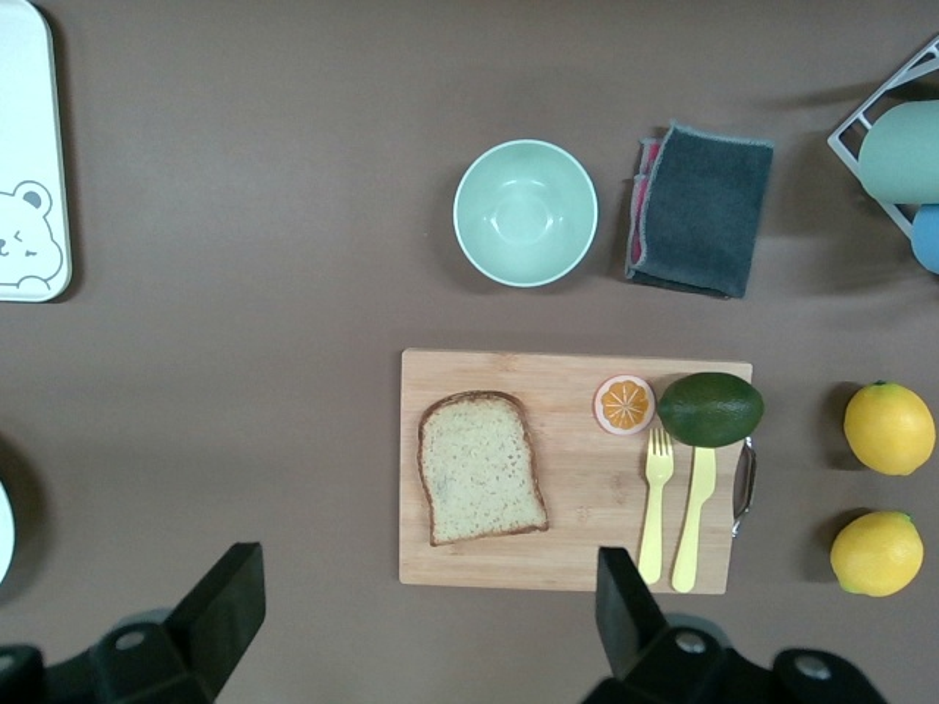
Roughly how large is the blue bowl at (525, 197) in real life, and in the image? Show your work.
True span ≈ 12.1 cm
Edge pixels: (474, 264), (577, 161)
Span in pixels = √((577 - 474)² + (264 - 161)²) = 146 px
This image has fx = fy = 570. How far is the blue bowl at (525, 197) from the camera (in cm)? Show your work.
Depth = focal length × true span / span in pixels = 570 × 12.1 / 146 = 47.2 cm
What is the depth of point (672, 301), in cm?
53.8
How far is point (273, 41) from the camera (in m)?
0.510
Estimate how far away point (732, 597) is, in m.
0.582
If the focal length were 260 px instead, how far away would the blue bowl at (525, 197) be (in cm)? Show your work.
Depth = focal length × true span / span in pixels = 260 × 12.1 / 146 = 21.5 cm
